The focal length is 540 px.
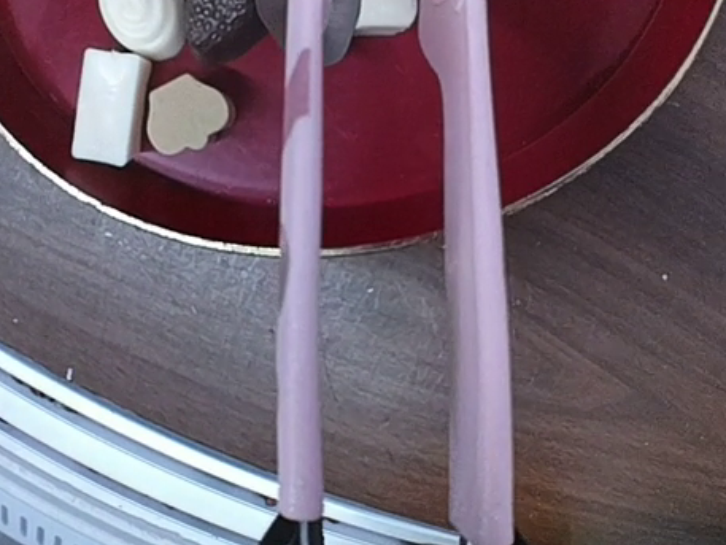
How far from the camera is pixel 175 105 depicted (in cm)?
15.4

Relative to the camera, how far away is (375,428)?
0.21 metres

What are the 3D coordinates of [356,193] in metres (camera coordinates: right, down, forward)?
(-0.002, -0.026, 0.178)

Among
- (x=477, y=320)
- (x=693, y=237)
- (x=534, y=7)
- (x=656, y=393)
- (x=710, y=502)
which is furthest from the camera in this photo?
(x=710, y=502)

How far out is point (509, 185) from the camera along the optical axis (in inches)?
6.38

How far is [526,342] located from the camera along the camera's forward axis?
0.20 meters

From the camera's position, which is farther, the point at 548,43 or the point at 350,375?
the point at 350,375

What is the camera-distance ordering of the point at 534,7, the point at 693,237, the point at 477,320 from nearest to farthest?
the point at 477,320 < the point at 534,7 < the point at 693,237

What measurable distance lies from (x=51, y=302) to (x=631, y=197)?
23.1 centimetres

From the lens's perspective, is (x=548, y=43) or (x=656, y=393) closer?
(x=548, y=43)

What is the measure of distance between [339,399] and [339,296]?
0.141ft

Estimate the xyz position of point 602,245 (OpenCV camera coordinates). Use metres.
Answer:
(0.088, -0.009, 0.186)

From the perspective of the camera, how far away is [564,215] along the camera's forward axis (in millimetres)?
183

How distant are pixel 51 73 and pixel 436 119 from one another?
0.14 metres

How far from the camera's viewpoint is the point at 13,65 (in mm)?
161

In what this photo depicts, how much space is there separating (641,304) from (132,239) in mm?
196

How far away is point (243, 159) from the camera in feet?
0.58

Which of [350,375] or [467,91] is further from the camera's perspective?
[350,375]

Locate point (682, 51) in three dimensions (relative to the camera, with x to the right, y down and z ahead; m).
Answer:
(0.102, -0.069, 0.140)

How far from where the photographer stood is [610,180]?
17.8 centimetres

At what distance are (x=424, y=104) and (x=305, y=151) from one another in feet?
0.35

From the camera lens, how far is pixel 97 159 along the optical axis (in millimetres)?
159

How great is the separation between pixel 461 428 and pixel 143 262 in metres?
0.15
